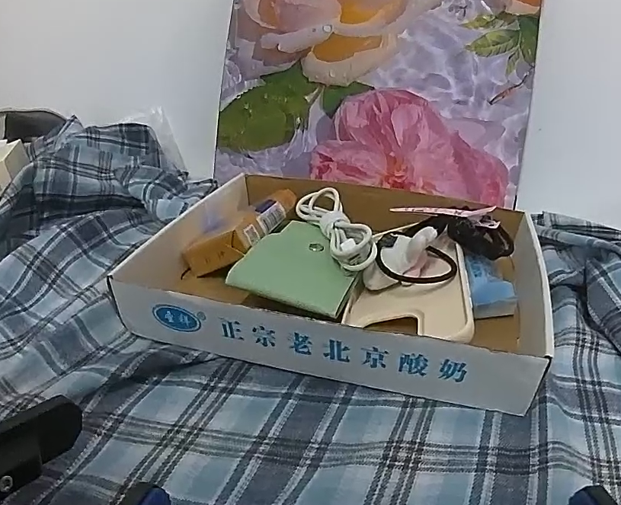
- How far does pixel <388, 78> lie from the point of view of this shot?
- about 39.3 cm
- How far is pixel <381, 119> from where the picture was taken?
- about 40.2 cm
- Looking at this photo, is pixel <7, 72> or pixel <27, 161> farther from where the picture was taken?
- pixel <7, 72>
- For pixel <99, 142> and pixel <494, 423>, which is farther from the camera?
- pixel <99, 142>
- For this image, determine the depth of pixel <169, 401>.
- about 22.1 cm
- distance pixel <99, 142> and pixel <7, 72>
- about 36.0 cm
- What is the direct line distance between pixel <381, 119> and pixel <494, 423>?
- about 28.5 cm
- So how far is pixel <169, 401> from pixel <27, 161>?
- about 41.3 cm
